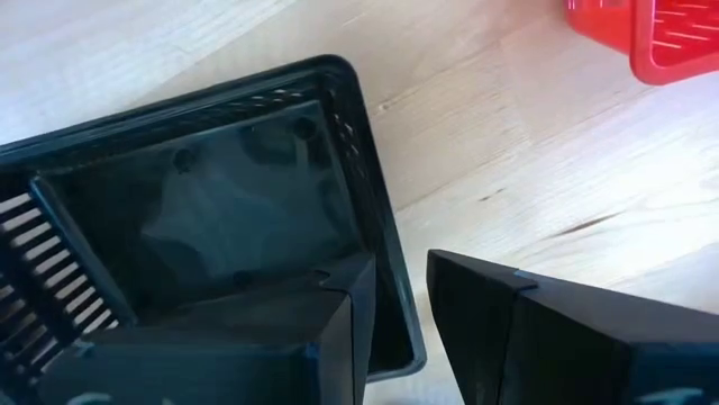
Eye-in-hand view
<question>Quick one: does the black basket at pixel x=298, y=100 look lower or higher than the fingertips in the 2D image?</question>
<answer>In the 2D image, the black basket at pixel x=298, y=100 appears higher than the fingertips.</answer>
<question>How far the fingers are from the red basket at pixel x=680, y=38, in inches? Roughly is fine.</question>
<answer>About 5 in.</answer>
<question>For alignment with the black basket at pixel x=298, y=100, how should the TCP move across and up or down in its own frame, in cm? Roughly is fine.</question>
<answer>Shift 4 cm to the left and 5 cm up.</answer>
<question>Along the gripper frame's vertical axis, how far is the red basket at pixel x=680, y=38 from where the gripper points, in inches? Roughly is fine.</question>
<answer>The gripper's vertical error to the red basket at pixel x=680, y=38, expressed in its own frame, is 3 in up.</answer>
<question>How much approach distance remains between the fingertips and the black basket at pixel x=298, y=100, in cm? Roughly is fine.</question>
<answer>Approximately 6 cm.</answer>
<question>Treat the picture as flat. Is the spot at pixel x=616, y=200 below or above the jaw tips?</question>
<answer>In the picture, the spot at pixel x=616, y=200 is above the jaw tips.</answer>
